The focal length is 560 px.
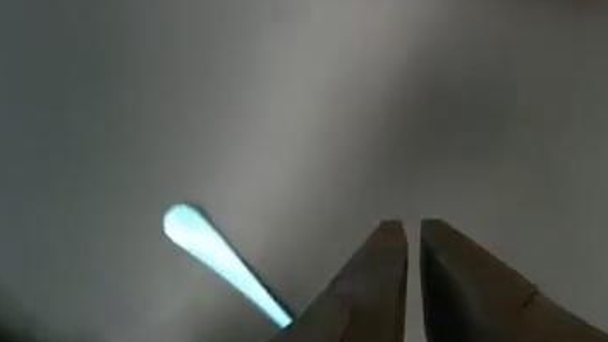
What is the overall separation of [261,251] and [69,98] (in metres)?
0.116

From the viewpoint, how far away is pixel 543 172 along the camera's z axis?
23.3 cm

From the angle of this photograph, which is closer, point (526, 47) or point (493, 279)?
point (493, 279)

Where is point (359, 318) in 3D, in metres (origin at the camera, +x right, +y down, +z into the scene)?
(0.007, 0.017, 0.066)

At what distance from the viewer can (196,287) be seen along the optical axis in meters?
0.275

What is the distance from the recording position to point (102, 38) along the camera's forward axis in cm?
26.3

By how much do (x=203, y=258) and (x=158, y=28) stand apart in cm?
10.8

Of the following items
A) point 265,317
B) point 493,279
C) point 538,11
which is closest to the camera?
point 493,279

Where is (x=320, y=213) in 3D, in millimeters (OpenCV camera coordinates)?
(8, 19, 256)

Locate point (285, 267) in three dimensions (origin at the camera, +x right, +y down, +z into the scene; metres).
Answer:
(-0.008, 0.045, 0.264)

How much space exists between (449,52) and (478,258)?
6.51 inches

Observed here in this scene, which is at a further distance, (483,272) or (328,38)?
(328,38)

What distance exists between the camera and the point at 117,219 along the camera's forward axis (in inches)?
10.91

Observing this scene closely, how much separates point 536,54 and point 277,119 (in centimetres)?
11.6

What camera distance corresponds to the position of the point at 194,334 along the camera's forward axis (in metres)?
0.280

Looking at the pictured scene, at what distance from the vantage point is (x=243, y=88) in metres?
0.253

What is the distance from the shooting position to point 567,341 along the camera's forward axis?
2.34 inches

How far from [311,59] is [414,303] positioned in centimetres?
12.0

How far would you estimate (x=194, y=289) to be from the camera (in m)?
0.275

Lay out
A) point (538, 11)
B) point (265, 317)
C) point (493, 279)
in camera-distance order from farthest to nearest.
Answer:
point (265, 317) → point (538, 11) → point (493, 279)

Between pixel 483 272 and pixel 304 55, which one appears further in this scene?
pixel 304 55

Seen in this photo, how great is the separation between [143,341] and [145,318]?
12 millimetres

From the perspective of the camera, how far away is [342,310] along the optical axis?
0.225ft
